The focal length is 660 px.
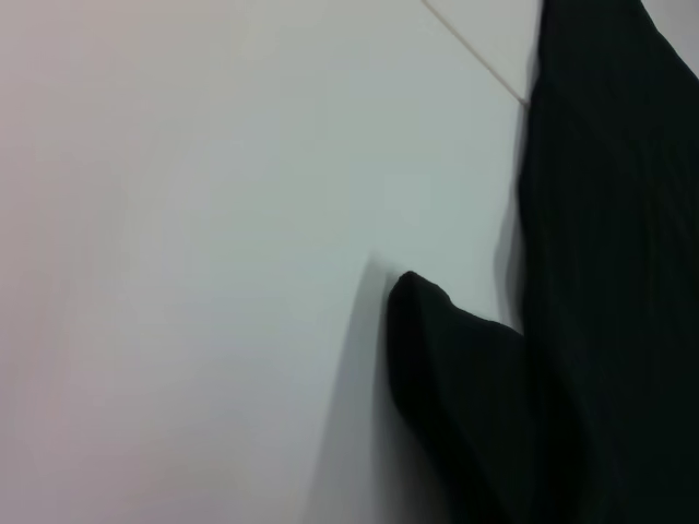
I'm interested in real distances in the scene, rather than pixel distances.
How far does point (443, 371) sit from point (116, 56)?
13.6 centimetres

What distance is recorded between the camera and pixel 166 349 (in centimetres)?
16.4

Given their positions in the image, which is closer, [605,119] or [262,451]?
[262,451]

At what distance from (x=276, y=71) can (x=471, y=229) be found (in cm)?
10.1

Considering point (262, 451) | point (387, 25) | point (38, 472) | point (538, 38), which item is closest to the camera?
point (38, 472)

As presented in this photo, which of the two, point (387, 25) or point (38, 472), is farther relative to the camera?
point (387, 25)

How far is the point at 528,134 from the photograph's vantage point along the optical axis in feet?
1.108

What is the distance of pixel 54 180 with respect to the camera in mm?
162

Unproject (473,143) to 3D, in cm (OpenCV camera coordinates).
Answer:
(5.9, -5.5, 30.0)

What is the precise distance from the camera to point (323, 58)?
25.1cm

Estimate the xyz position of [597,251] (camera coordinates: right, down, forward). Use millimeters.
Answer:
(128, -7, 335)

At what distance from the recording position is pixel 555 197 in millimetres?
328

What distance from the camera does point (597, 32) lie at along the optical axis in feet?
1.466

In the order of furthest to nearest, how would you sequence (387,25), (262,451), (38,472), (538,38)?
(538,38), (387,25), (262,451), (38,472)

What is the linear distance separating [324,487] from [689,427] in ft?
0.749

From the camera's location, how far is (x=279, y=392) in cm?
18.1

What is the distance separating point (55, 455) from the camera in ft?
0.455

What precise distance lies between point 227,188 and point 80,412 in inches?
3.08

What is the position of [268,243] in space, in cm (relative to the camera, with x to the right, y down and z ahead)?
(-2.2, -0.6, 19.9)

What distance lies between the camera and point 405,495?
19.7cm

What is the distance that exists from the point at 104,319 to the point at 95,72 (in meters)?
0.070

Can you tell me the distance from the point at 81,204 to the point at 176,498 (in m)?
0.074

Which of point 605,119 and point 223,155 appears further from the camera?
point 605,119
